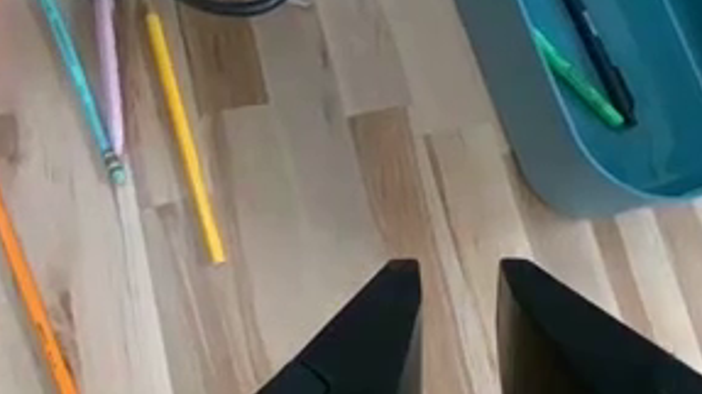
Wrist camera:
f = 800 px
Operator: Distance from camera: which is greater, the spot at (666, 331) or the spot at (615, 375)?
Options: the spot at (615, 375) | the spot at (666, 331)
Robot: the spot at (666, 331)
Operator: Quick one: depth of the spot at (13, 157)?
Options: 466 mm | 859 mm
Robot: 466 mm
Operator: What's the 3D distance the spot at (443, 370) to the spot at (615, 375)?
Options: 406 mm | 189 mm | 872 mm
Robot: 406 mm
